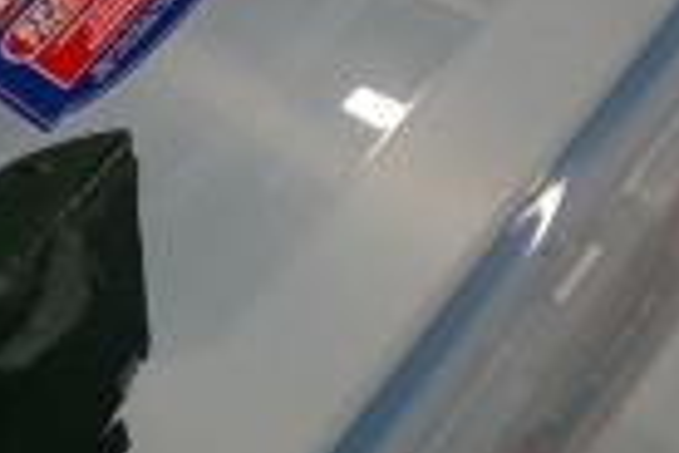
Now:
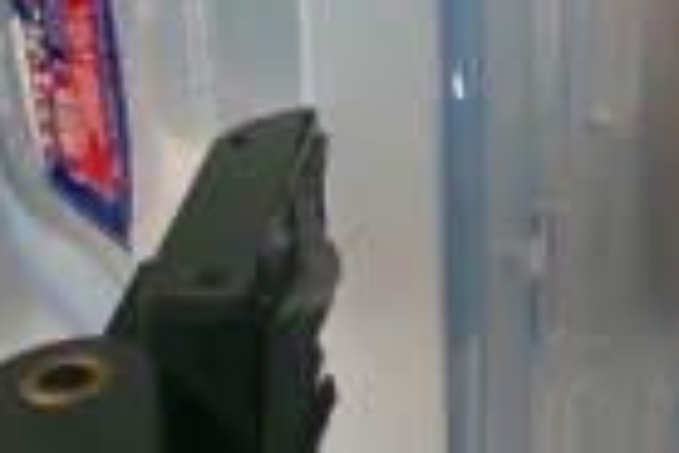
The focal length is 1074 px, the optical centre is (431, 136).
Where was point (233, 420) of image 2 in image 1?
on the gripper
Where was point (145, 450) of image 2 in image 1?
on the gripper
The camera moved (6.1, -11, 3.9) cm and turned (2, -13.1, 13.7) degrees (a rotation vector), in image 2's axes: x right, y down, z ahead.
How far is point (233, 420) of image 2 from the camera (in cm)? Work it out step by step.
In image 1: it moves with the camera, so can't triangulate
Depth ≈ 7.0 cm
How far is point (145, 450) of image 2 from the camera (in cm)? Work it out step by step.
In image 1: it moves with the camera, so can't triangulate
Depth ≈ 6.0 cm
